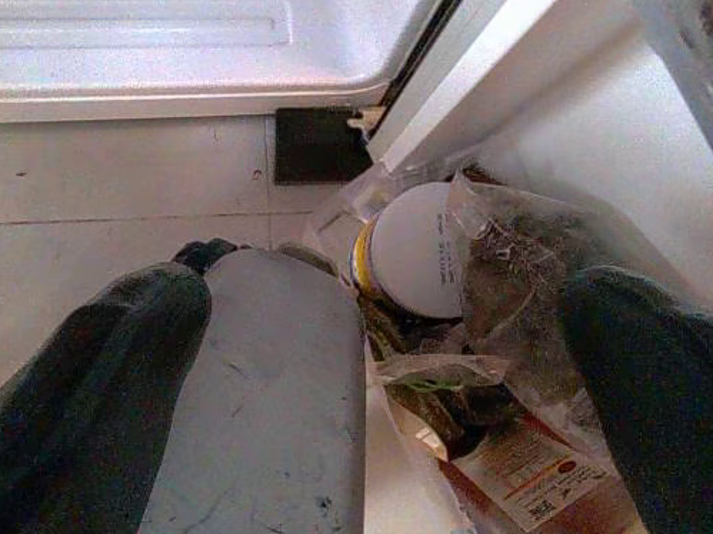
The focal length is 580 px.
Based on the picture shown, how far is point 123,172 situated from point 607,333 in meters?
0.455

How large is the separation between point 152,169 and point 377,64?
21.1cm

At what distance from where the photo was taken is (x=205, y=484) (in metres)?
0.105

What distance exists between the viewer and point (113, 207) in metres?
0.479

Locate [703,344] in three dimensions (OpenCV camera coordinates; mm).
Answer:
(42, 9, 73)

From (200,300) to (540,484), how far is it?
183 millimetres

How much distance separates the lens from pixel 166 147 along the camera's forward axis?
0.472 meters

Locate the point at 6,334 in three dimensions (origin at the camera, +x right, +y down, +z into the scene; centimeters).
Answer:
(-29.6, 5.7, 48.4)

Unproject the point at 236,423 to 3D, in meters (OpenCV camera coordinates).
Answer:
(-0.025, 0.032, 0.119)

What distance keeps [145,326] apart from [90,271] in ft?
1.500

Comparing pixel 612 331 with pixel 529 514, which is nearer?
pixel 612 331

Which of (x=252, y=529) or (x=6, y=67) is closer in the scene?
(x=252, y=529)

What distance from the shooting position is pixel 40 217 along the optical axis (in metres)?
0.474

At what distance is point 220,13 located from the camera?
1.355ft

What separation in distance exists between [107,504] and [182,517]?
0.106ft

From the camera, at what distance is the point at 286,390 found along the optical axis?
0.134 meters

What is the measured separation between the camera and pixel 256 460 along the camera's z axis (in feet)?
0.374

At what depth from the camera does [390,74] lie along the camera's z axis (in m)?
0.392

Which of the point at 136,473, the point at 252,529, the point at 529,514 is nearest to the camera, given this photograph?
the point at 136,473

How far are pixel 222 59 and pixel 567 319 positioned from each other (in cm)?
38.7

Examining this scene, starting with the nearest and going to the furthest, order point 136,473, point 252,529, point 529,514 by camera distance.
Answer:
point 136,473 → point 252,529 → point 529,514

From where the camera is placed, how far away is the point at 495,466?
25.4cm

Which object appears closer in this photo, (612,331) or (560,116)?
(612,331)
